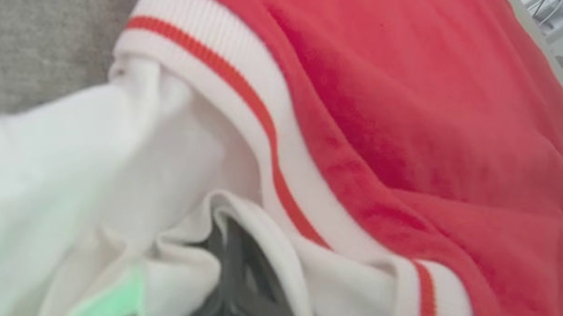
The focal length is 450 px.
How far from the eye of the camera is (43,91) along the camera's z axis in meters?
0.080

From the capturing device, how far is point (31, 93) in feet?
0.257

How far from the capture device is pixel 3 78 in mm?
76

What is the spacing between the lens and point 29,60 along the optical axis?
0.262 feet

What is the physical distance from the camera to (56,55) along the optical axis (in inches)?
3.30

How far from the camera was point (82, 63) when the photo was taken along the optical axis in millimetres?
87

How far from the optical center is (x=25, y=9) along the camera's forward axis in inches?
3.27
